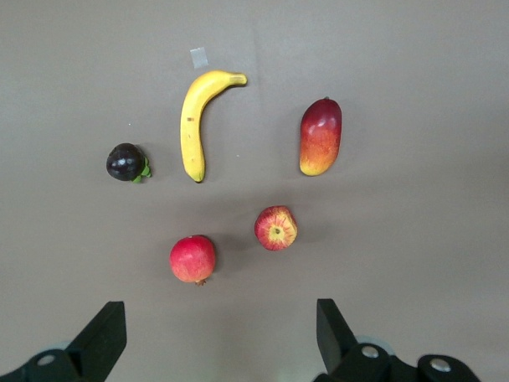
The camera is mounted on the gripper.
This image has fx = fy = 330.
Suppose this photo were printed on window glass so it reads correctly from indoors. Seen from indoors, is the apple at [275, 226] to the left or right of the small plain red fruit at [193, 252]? Right.
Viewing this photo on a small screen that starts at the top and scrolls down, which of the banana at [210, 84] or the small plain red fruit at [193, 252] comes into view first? The banana.
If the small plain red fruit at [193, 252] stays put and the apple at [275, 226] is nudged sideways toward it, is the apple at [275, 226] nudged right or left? Left.
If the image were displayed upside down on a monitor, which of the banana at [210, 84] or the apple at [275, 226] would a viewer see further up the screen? The apple.
